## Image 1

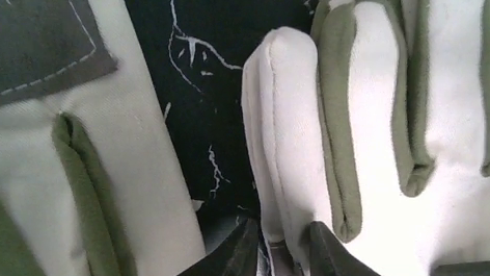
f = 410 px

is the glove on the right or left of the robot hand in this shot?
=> Right
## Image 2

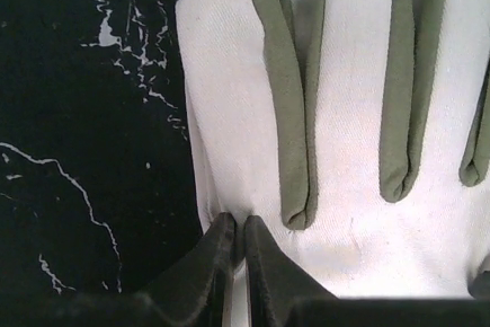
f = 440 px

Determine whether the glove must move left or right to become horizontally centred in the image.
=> Left
